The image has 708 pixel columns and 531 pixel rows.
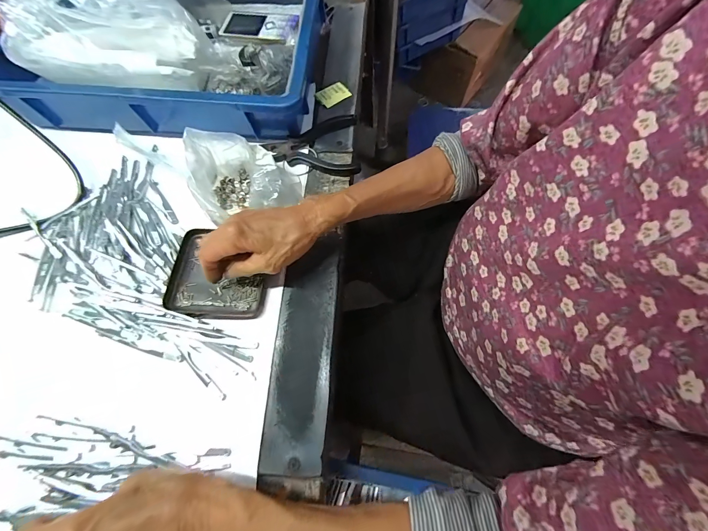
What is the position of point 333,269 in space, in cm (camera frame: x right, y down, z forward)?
(-2.2, 0.4, 31.8)

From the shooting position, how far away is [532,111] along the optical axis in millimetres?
247

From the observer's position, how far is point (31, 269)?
13.57 inches

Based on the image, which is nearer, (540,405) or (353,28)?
(540,405)

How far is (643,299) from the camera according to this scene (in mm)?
168

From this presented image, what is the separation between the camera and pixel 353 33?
1.625ft

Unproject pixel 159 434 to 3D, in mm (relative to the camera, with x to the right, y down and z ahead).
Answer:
(-177, 154, 273)

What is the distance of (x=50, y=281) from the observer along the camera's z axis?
13.25 inches

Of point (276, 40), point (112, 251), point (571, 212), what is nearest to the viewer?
point (571, 212)

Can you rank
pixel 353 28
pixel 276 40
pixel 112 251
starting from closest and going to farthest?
pixel 112 251
pixel 276 40
pixel 353 28

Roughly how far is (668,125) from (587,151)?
1.51 inches

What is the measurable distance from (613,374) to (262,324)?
0.901 ft

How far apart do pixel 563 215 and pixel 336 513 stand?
0.258m

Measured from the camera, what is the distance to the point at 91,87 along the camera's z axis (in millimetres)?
368

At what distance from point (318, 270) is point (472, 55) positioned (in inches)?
54.16

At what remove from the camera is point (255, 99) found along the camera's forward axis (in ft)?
1.114

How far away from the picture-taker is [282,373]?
0.907ft

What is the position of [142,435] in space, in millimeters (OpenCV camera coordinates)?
(-193, 155, 274)

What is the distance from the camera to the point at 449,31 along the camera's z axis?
111.3cm

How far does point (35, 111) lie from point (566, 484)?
2.325ft

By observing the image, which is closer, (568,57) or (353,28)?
(568,57)

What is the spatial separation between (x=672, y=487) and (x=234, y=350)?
1.012 feet
